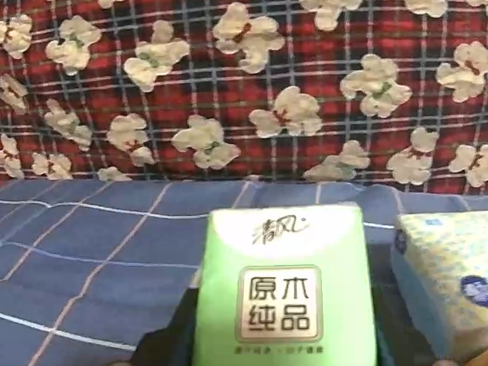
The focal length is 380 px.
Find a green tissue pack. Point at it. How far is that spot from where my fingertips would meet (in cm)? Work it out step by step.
Where the fingertips would meet: pixel (282, 301), depth ≈ 13.1 cm
Green tissue pack: pixel (285, 345), depth ≈ 9.1 cm
Ahead = object depth − fingertip depth = 9.1 − 13.1 = -4.0 cm
Right of the fingertips ≈ 0.1 cm
Down from the fingertips ≈ 0.1 cm
Distance = √(ahead² + right² + down²) = √((-4.0)² + 0.1² + 0.1²) = 4.0 cm
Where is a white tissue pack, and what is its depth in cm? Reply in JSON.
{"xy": [476, 288], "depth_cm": 19.5}
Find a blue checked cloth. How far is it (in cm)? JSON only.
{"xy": [41, 286], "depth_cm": 26.6}
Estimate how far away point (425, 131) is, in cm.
42.0
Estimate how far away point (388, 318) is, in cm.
9.9
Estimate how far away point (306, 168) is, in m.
0.452
